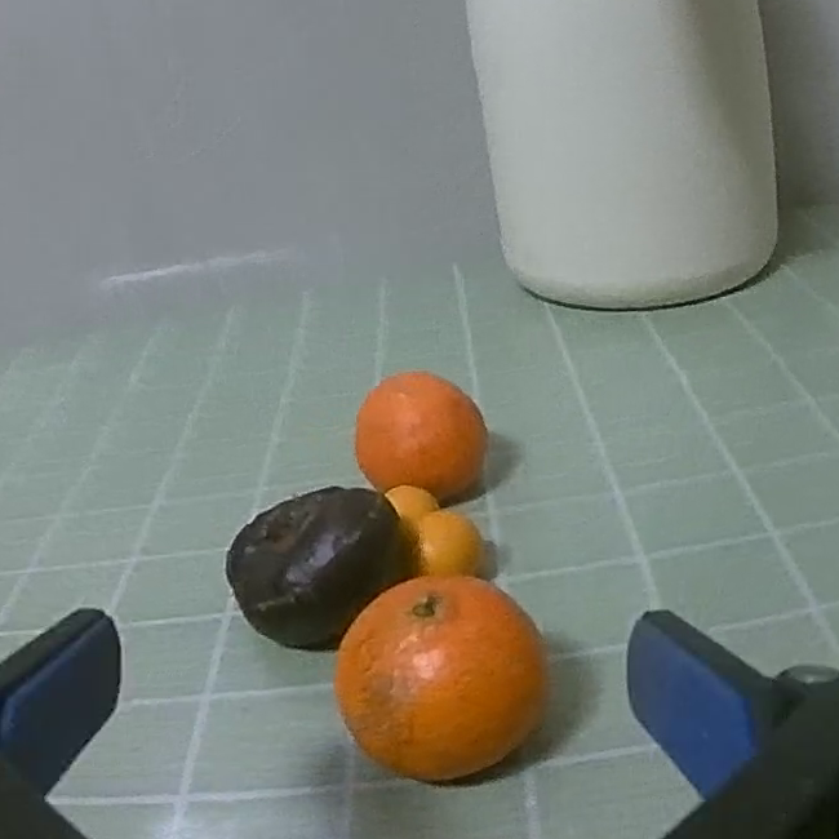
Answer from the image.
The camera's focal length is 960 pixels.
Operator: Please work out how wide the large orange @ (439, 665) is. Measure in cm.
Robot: 4.2 centimetres
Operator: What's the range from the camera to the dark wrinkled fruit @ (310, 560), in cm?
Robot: 22.7 centimetres
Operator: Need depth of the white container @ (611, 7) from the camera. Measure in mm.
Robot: 340 millimetres
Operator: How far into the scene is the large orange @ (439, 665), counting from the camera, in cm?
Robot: 17.5 centimetres
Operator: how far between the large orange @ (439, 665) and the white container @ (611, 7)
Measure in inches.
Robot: 10.6 inches
